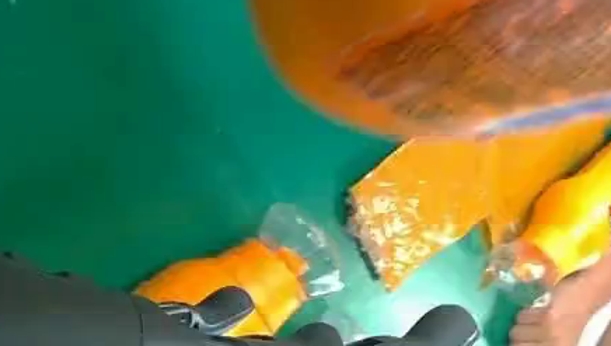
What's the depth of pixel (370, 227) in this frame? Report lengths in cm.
It's about 43.5 cm away.
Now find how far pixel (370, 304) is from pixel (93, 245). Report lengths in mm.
Approximately 246 mm.
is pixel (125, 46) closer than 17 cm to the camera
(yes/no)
No.
